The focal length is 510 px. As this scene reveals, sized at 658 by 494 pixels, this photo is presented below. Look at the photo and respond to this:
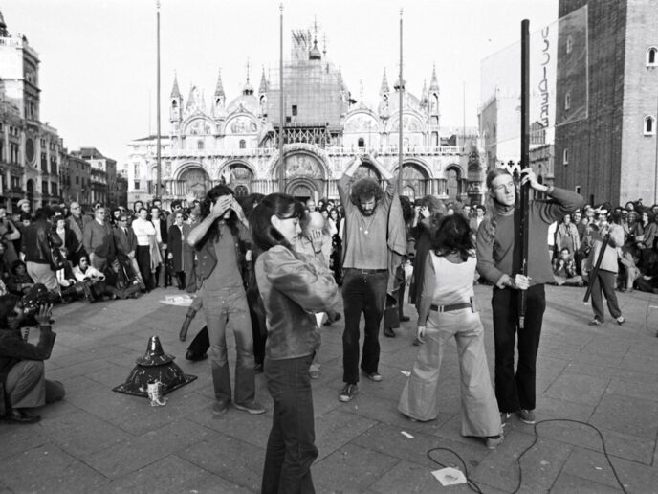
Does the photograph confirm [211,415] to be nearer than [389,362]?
Yes

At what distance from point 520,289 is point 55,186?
66042 millimetres

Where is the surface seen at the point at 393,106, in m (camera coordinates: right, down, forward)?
(8.08, -17.56, 63.82)

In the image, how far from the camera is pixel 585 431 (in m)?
3.76

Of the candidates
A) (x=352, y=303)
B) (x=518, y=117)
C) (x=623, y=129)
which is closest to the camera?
(x=518, y=117)

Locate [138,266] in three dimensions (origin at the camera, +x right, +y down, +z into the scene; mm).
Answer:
(-3952, 405, 10464)

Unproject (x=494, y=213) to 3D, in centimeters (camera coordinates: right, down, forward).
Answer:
(128, -26, 394)

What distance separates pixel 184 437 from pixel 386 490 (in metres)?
1.56

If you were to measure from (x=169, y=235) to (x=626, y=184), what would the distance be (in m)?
24.0

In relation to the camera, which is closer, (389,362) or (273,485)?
(273,485)

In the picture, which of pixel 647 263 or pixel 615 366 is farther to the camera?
pixel 647 263

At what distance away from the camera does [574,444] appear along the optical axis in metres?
3.54

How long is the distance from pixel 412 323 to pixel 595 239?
140 inches

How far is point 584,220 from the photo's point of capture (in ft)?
42.6

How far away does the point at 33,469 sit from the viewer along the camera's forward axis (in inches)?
127

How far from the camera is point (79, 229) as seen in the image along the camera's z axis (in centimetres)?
1005

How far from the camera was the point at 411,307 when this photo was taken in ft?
28.9

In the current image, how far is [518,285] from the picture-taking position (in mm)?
3607

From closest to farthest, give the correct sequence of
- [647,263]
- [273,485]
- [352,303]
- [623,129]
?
[273,485] < [352,303] < [647,263] < [623,129]

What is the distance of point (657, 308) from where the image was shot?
8.74m

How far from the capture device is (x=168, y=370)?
15.2 feet

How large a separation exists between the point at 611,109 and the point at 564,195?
2691 cm

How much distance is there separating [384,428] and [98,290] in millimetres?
7194
